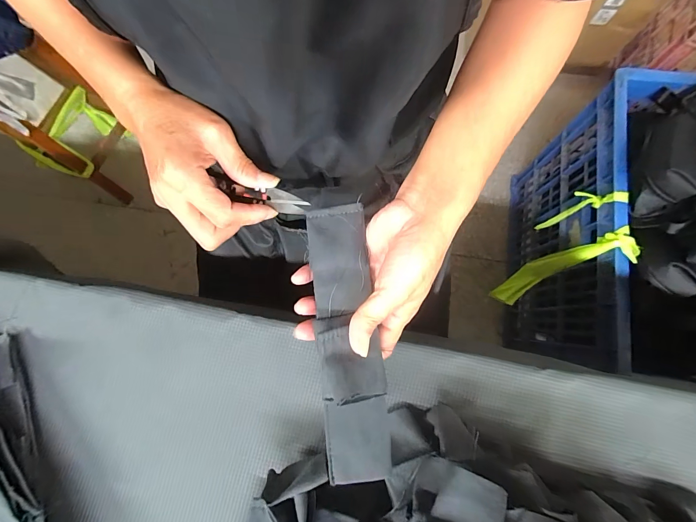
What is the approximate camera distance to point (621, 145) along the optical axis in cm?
66.5

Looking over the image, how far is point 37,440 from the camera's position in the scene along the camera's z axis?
30.2cm

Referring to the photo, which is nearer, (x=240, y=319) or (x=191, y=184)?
(x=191, y=184)

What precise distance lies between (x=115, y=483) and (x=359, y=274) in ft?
0.999

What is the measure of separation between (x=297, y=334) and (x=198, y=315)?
0.133m

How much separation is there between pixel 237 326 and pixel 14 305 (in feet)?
0.738

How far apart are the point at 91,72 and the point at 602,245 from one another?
79.0 cm

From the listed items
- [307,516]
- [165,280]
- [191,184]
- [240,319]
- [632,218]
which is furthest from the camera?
[165,280]

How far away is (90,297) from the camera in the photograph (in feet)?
1.086

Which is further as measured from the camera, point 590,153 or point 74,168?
point 74,168

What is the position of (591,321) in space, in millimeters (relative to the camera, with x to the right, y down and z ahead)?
(498, 124, 668)

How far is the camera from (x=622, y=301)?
1.979 feet

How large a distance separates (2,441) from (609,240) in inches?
34.50

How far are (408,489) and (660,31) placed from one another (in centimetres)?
174.3

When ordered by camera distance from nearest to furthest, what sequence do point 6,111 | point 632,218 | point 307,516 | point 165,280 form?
1. point 307,516
2. point 632,218
3. point 6,111
4. point 165,280

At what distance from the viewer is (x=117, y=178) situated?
1.299m

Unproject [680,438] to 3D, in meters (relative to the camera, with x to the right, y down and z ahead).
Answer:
(0.294, 0.157, 0.290)

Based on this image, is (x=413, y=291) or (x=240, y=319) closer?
(x=413, y=291)

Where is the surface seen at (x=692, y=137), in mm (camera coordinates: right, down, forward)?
(648, -233, 616)

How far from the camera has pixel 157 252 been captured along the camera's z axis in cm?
121.8

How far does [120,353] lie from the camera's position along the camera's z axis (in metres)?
0.323

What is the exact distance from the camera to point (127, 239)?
4.043 feet

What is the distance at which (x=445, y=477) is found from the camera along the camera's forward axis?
238 millimetres
